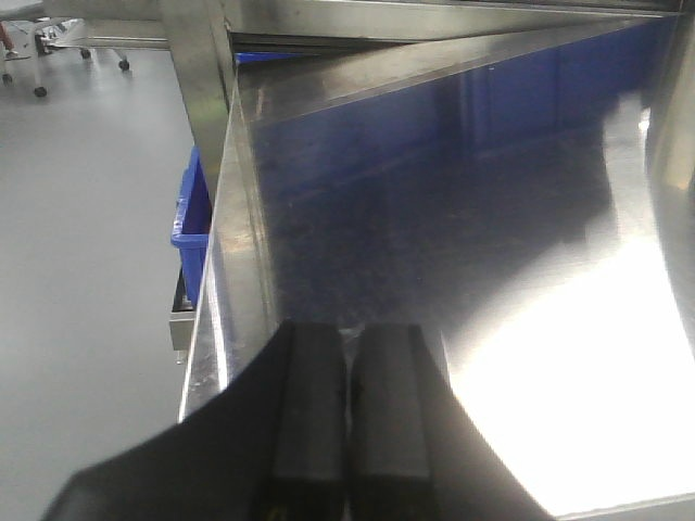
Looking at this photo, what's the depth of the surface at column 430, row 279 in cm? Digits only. 28.9
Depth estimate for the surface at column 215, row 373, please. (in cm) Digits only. 23.8
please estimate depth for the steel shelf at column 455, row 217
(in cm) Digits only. 33.9
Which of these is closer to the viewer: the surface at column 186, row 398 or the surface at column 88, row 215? surface at column 186, row 398
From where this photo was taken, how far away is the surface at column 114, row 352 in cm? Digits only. 126.4
